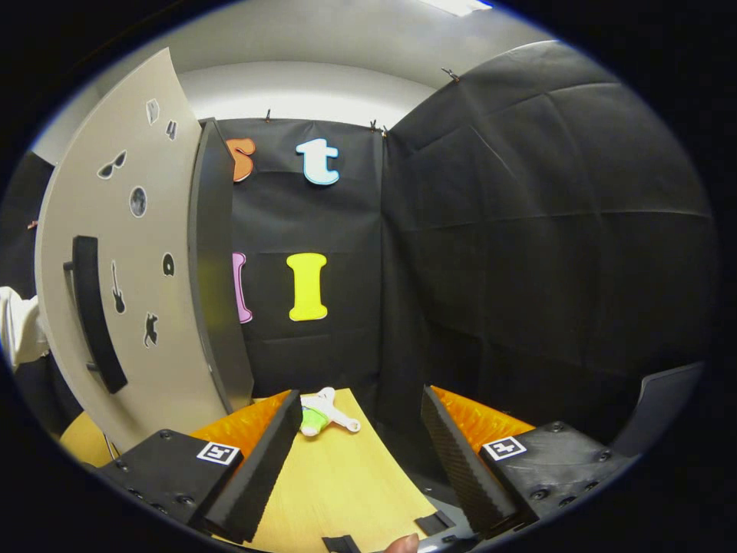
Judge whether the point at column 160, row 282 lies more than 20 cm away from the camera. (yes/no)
yes
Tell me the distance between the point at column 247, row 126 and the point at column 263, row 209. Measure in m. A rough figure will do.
0.43 m
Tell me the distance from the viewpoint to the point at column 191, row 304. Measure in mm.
334 mm
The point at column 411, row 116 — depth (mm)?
749 mm
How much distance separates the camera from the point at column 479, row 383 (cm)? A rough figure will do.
56 cm
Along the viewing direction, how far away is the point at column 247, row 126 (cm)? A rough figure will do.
73 cm
